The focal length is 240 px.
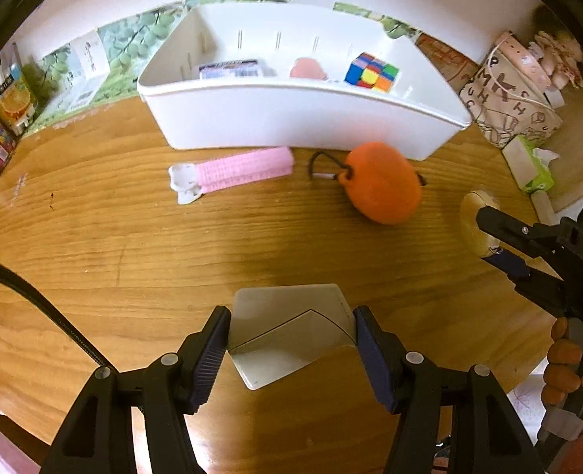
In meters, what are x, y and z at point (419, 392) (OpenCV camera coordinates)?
(0.037, 0.044, 0.052)

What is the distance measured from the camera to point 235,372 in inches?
6.01

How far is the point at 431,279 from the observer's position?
20.2cm

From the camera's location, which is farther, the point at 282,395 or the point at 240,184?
the point at 240,184

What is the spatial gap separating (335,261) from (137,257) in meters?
0.163

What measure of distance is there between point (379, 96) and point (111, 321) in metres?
0.276

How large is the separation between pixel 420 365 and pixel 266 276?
0.133 m

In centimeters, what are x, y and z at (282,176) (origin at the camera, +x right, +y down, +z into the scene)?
(-0.8, -5.5, 21.4)

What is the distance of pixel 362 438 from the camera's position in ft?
0.470

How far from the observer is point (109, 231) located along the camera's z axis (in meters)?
0.173

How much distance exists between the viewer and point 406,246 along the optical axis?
0.687 feet

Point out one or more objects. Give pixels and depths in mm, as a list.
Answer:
- white bin (289, 113): 177 mm
- orange pouch (382, 183): 171 mm
- flat grey-white card case (289, 324): 98 mm
- bench (130, 261): 168 mm
- dark-labelled box (231, 68): 216 mm
- colour cube (372, 74): 225 mm

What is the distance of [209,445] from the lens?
12.7 cm

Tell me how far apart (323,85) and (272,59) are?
20.8 centimetres

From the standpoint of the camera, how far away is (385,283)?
193mm

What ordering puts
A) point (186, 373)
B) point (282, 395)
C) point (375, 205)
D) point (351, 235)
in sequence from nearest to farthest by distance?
point (186, 373), point (282, 395), point (375, 205), point (351, 235)

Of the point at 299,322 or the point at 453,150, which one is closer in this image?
the point at 299,322

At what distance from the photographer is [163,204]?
0.189 meters
